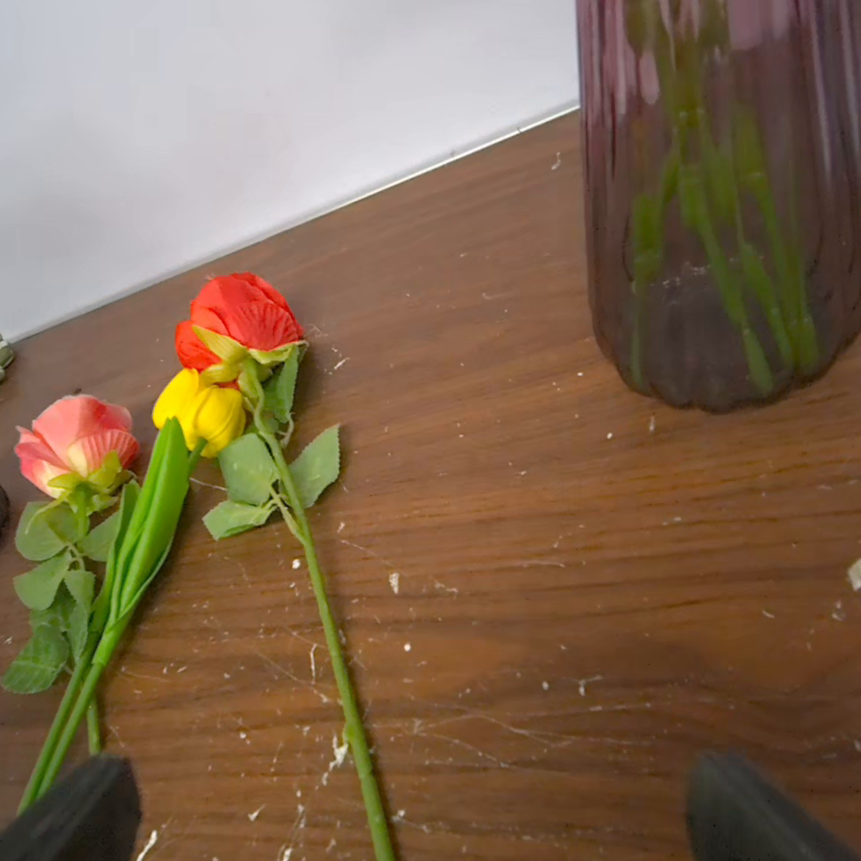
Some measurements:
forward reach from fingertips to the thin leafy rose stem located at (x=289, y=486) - 21.7 cm
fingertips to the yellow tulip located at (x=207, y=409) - 30.3 cm
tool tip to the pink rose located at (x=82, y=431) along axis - 29.0 cm
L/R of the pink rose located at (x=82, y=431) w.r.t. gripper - left
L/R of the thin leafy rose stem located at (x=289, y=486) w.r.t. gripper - left
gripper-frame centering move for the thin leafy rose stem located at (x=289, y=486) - left 4.8 cm, then down 7.4 cm
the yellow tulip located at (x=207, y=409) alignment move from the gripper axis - left 10.7 cm, then down 5.8 cm
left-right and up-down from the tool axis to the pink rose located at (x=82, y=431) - left 19.5 cm, then down 7.8 cm
